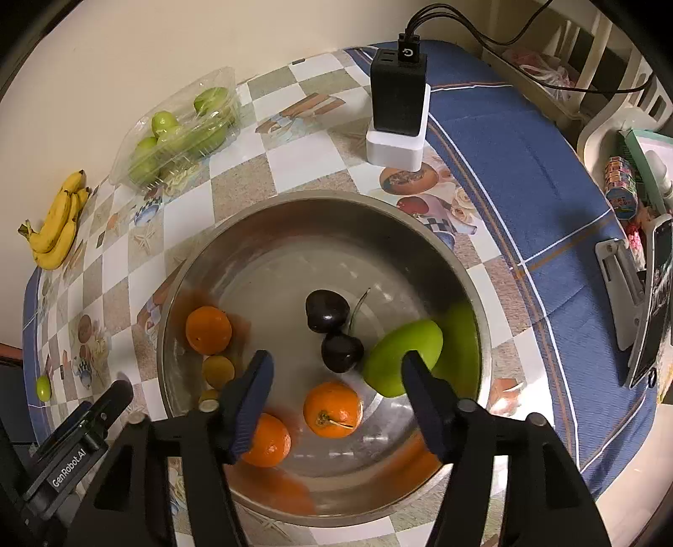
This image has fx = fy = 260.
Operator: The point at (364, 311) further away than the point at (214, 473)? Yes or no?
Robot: yes
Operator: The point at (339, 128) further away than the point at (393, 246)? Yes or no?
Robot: yes
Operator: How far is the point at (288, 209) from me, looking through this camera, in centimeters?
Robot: The point at (288, 209) sits about 18.0 cm away.
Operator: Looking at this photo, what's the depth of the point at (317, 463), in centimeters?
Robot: Approximately 16.0 cm.
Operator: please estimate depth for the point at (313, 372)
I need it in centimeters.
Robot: 17.7 cm.
